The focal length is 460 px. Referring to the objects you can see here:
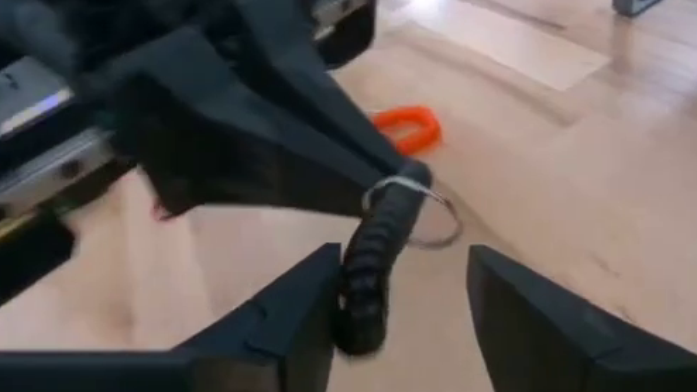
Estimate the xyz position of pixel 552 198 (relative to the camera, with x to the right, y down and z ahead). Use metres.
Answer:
(0.098, 0.001, 0.215)

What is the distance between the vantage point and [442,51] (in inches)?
13.37

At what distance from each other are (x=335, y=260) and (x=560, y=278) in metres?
0.132

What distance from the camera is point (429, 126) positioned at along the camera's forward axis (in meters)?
0.274

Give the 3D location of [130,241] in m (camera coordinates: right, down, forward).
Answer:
(-0.147, 0.031, 0.316)

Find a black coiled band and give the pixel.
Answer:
(373, 262)

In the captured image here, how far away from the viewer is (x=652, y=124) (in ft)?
0.727

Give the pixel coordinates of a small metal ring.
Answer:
(414, 195)

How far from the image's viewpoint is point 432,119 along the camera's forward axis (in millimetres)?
276

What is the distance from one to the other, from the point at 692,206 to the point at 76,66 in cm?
23.0

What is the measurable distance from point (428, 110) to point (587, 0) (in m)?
0.156

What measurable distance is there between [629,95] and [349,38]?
0.158 metres

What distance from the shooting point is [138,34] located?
0.134 meters

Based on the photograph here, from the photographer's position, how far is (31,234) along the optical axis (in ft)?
0.467

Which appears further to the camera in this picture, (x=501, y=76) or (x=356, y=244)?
(x=501, y=76)

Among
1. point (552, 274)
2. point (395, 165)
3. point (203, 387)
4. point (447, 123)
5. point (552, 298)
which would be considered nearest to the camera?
point (203, 387)

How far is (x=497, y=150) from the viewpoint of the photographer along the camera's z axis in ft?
0.818

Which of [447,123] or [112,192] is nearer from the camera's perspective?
[447,123]

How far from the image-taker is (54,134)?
0.415 feet
